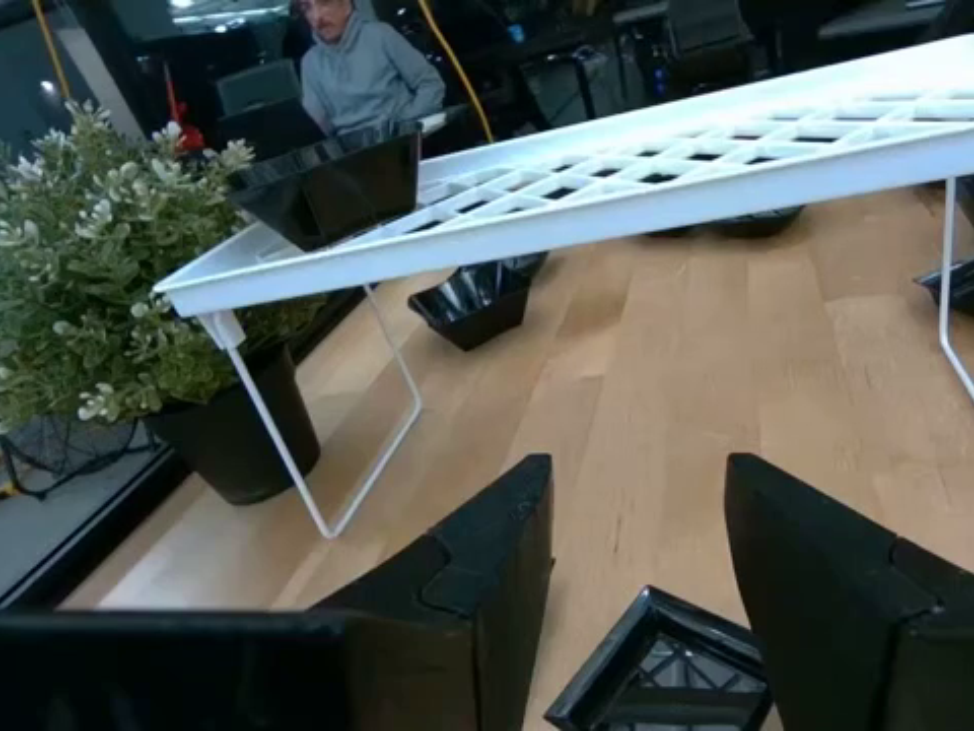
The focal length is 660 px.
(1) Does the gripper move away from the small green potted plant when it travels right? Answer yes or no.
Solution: yes
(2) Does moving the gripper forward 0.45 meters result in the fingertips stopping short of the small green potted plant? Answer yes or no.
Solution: no
